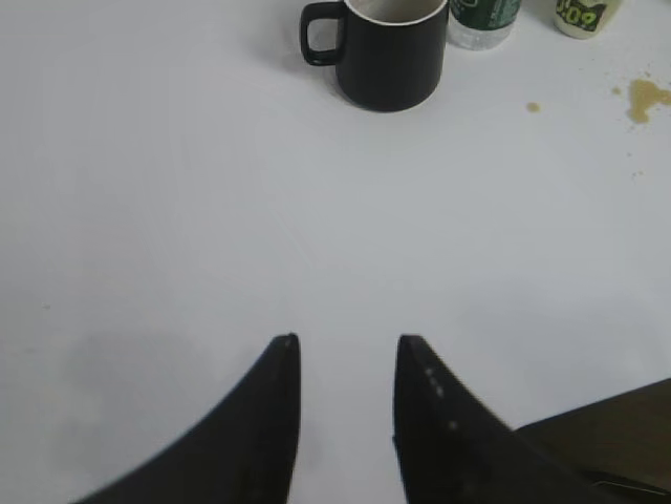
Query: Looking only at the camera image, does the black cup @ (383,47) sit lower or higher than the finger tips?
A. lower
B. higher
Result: B
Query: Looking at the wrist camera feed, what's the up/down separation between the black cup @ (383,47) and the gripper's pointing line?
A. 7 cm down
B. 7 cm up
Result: B
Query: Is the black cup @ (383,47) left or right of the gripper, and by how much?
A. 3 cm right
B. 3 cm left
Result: A
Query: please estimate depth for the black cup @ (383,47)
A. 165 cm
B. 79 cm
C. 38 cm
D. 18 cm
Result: C
